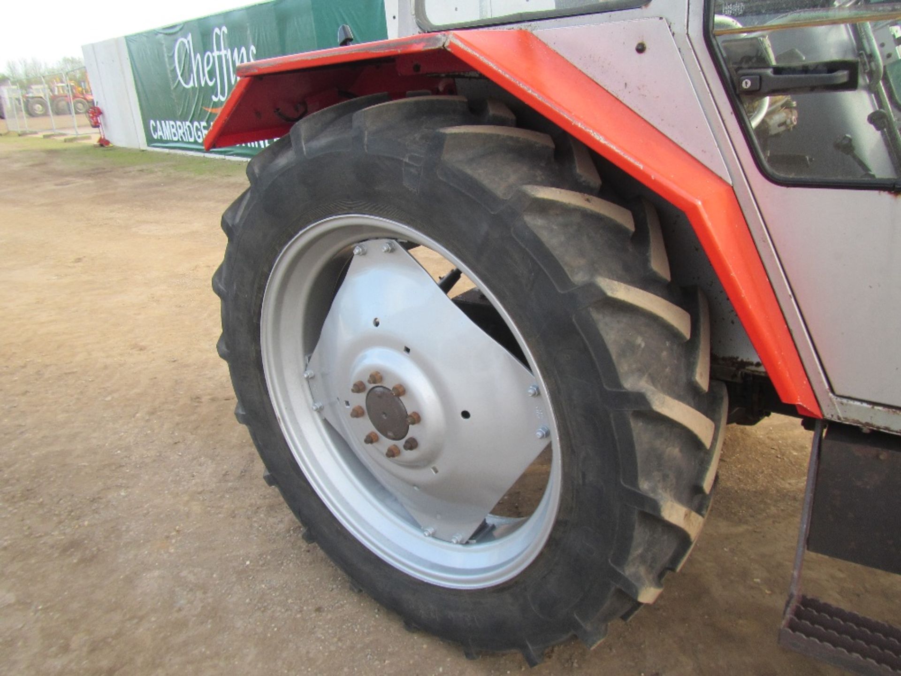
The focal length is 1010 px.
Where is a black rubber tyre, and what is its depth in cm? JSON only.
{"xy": [560, 317], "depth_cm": 210.2}
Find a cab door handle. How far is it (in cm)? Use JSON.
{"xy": [797, 79], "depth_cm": 201.3}
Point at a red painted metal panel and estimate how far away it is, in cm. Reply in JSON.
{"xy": [570, 115], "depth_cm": 203.2}
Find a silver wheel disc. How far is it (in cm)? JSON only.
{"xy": [404, 405], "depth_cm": 257.4}
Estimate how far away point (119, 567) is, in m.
3.096
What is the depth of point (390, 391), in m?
2.591
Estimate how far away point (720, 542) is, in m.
3.117
